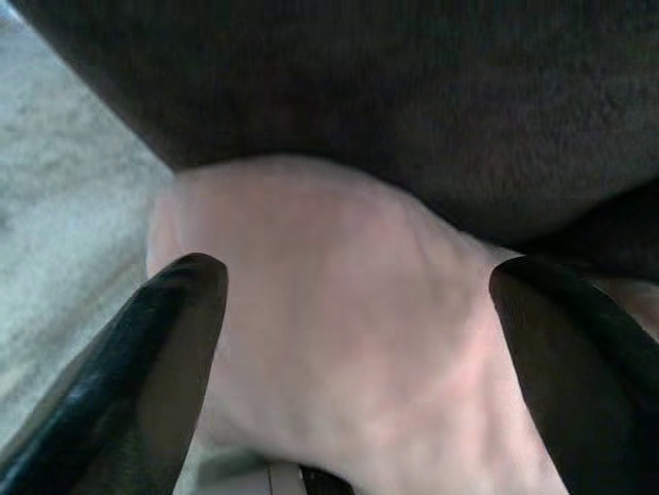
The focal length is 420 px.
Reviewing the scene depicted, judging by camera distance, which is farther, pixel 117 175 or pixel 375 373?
pixel 117 175

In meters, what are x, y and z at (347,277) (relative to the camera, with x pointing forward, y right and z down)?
(0.136, 0.005, 0.011)

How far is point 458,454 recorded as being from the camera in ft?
0.462

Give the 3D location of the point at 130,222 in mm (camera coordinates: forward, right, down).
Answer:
(446, -217, -23)

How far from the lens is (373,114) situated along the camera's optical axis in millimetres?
130

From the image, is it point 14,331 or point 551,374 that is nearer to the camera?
point 551,374

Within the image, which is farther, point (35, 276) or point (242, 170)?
point (35, 276)

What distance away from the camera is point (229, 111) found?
132mm

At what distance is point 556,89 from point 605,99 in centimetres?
1.6

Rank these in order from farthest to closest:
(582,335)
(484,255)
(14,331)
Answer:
(14,331)
(484,255)
(582,335)

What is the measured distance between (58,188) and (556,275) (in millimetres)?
506

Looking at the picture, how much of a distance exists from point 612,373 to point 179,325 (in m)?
0.068

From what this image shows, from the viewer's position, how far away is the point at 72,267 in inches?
16.94

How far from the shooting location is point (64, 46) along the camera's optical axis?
0.365ft

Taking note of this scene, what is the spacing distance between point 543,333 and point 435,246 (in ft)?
0.230

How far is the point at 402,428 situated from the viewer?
0.452 feet

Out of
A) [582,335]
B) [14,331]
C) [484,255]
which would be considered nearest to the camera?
[582,335]

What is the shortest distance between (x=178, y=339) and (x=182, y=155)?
0.350 feet

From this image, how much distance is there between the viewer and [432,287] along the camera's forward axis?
0.458 ft

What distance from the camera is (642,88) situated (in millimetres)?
113

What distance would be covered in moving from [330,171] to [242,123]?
3.4 centimetres

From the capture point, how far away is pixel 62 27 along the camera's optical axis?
4.04 inches

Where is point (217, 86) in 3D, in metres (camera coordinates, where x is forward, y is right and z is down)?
(0.121, -0.033, -0.046)
